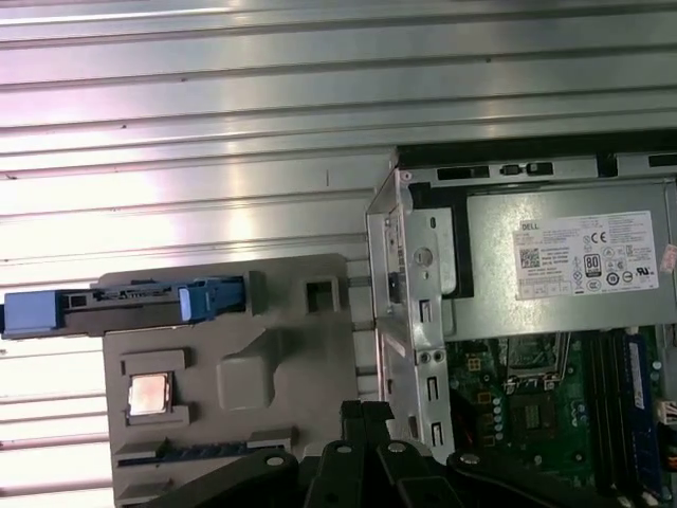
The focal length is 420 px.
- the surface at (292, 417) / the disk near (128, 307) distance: 19.7cm
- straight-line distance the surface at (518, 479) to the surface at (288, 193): 31.7cm
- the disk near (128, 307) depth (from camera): 22.0cm
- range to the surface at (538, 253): 22.3cm
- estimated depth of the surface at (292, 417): 36.6cm
